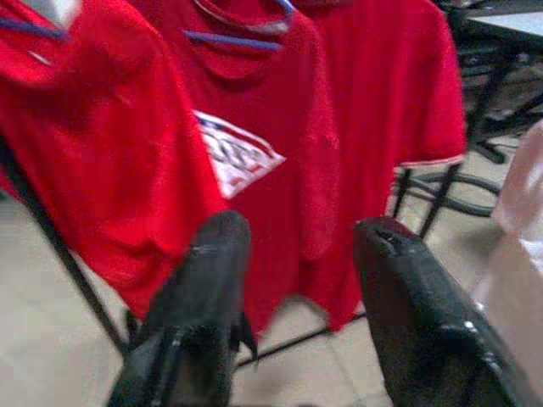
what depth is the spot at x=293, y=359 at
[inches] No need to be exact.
Close to 32 in.
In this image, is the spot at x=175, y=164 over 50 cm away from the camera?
no
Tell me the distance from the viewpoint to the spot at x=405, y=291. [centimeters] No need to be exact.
Somewhere near 7 cm.
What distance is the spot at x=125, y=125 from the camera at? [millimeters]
Depth: 348 mm.
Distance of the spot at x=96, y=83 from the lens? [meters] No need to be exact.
0.32 m, roughly.
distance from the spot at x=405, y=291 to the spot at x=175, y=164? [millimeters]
About 318 mm apart.
